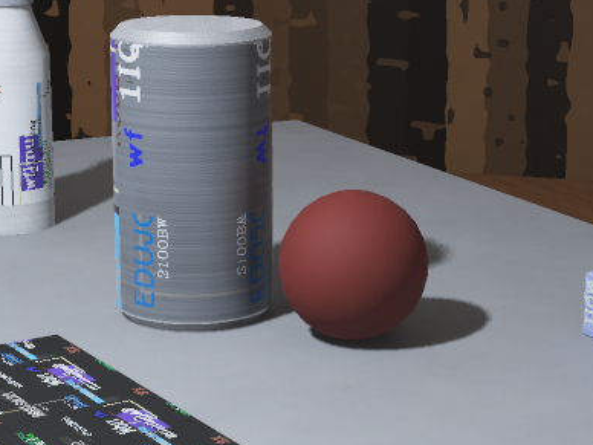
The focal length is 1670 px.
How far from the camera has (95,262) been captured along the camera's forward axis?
786mm

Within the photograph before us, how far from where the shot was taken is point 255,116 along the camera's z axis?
0.67m

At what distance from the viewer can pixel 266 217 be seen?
688mm

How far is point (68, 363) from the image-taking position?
23.91 inches

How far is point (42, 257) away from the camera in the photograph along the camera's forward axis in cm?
79.3

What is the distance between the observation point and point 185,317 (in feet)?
2.22

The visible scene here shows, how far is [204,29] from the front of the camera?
2.170 feet

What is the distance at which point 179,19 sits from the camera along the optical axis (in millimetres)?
695
